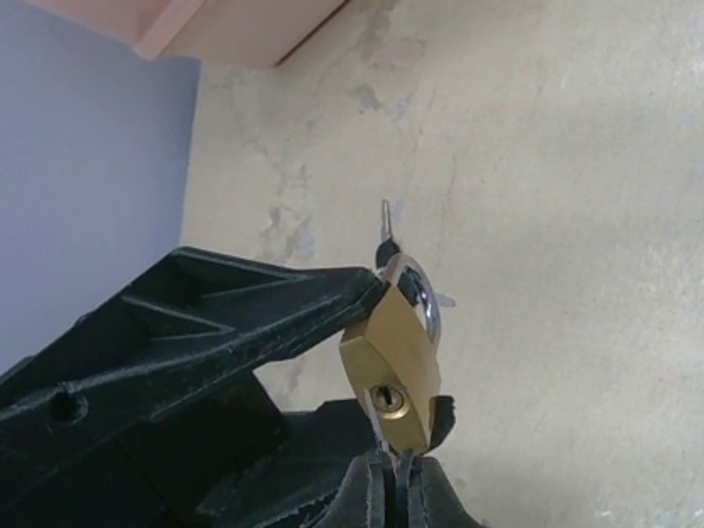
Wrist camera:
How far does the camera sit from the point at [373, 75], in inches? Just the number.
21.4
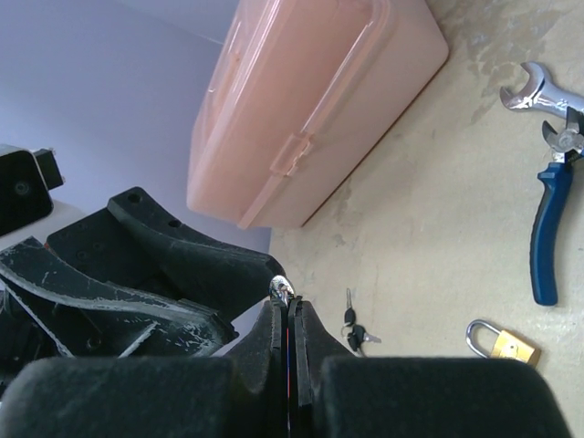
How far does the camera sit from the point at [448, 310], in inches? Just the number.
15.5
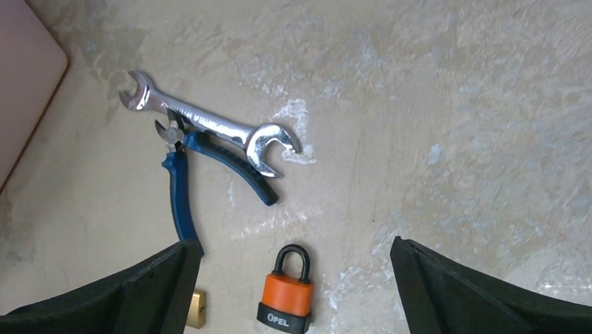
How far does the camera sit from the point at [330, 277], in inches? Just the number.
11.8
